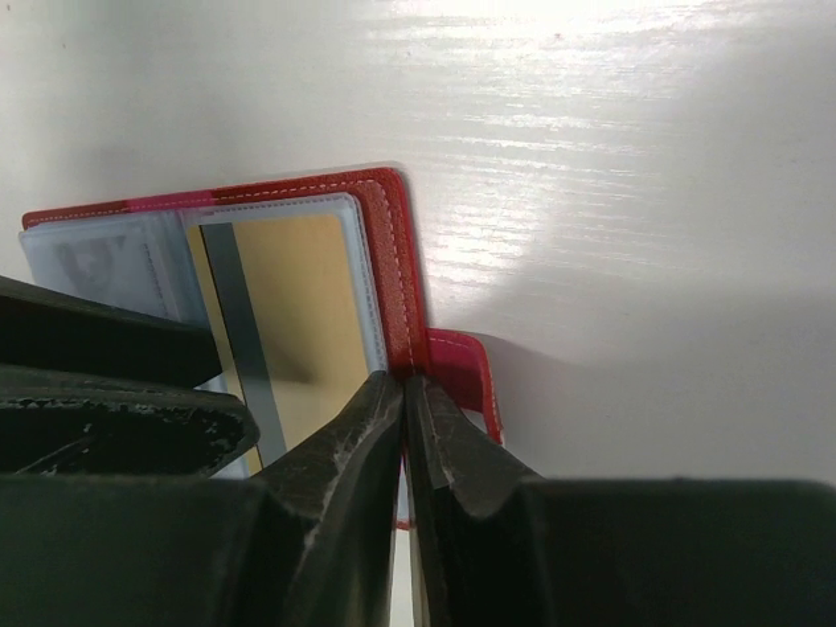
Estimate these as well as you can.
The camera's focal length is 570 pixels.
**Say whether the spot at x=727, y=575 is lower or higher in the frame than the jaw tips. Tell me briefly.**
The spot at x=727, y=575 is lower in the frame.

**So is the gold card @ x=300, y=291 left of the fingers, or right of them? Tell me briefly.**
Confirmed: left.

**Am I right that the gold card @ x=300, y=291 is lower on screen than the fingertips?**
No.

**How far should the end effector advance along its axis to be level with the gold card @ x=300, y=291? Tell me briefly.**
26mm more.

